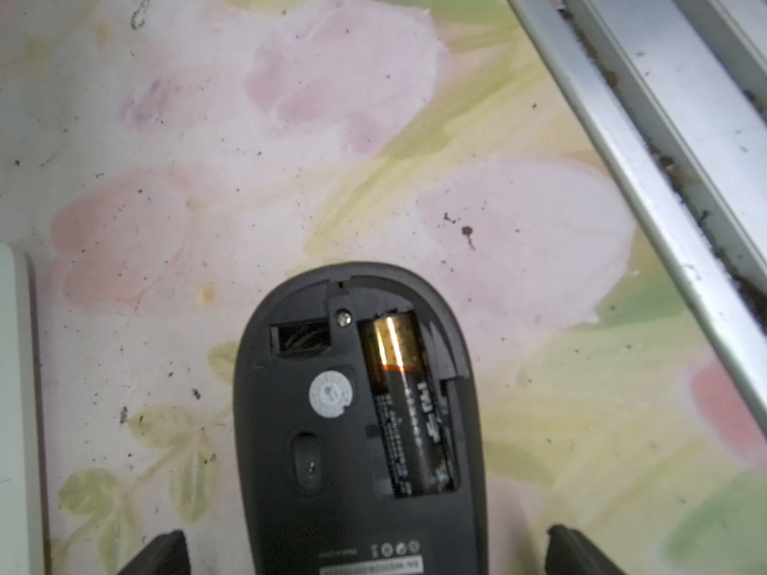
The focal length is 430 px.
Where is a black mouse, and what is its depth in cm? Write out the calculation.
Position in the image: (352, 472)
Edge pixels: (241, 495), (483, 470)
Apparent size = √((483 − 241)² + (495 − 470)²) = 243 px
Physical size ≈ 5.6 cm
Depth = focal length × physical size ÷ apparent size = 430 × 5.6 ÷ 243 = 9.9 cm
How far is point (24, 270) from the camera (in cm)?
16.6
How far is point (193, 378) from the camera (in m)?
0.147
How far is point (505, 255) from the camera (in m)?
0.132
